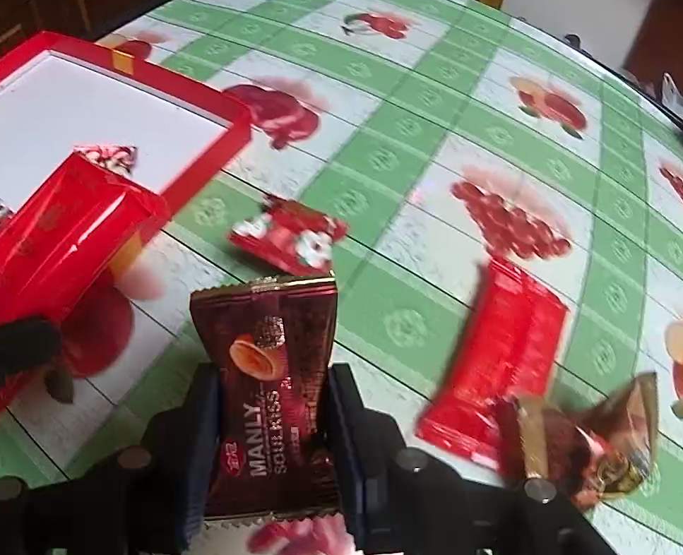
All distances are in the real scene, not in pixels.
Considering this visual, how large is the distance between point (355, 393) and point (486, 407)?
12.4 centimetres

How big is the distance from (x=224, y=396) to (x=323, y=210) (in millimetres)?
176

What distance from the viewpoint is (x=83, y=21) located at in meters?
0.88

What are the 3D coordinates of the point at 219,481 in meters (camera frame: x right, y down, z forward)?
(-0.030, 0.054, 0.101)

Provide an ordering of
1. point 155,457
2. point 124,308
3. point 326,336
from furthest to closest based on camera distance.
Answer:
point 124,308 > point 326,336 > point 155,457

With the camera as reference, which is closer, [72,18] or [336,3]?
[336,3]

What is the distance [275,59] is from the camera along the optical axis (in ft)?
1.16

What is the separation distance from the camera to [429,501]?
7.0cm

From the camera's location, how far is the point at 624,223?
0.31 metres

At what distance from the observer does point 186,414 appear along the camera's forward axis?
0.298 feet

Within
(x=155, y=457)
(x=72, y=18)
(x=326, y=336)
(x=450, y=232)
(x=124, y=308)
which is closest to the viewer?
(x=155, y=457)

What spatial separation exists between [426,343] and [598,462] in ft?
0.38

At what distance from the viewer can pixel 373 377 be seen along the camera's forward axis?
0.716 ft

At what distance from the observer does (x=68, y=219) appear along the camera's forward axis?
12.1cm

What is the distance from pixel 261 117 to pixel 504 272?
0.20 meters

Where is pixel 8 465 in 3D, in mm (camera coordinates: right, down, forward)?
(-168, 102, 161)

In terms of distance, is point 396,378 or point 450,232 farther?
point 450,232

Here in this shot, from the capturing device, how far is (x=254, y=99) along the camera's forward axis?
0.32 meters

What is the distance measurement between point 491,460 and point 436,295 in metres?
0.10

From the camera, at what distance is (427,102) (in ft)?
1.13

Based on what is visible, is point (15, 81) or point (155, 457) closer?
point (155, 457)

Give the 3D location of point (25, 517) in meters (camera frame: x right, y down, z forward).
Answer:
(-0.054, 0.044, 0.053)

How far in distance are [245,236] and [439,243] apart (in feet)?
0.40
